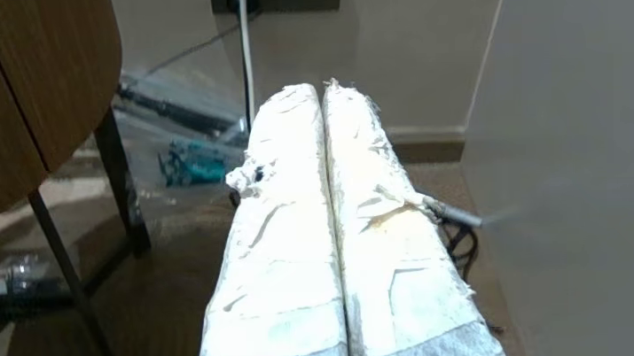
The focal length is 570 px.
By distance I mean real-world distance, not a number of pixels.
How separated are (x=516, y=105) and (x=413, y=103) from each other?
0.20m

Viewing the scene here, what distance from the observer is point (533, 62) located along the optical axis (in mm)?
669

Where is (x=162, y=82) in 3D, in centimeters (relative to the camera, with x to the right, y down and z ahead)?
(-23.9, -14.7, 85.4)

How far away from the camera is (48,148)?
15.60 inches

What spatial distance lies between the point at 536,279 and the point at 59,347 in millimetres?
637

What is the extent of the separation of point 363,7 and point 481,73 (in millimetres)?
212

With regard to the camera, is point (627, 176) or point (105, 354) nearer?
point (627, 176)

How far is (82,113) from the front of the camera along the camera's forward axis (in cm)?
41.8

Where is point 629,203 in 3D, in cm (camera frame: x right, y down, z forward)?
(26.6, 2.1, 51.0)

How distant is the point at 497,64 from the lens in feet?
2.53

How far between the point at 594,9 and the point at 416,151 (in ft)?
1.46

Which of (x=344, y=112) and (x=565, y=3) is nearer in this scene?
(x=344, y=112)

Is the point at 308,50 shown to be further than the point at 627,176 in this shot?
Yes

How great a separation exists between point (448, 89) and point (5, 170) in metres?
0.66

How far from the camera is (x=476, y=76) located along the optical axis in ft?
2.78

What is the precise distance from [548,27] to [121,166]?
1.813ft

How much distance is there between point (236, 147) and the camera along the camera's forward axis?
0.85m

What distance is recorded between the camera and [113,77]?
0.47m

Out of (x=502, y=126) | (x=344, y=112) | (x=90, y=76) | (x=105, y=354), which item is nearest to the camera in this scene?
(x=344, y=112)

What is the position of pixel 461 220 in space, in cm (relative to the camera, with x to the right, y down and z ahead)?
(21.3, 6.1, 87.5)

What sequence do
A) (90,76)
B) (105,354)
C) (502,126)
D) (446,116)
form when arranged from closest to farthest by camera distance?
(90,76) < (105,354) < (502,126) < (446,116)

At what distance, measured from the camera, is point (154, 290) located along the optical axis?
0.85 metres

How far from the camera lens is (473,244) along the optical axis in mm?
858
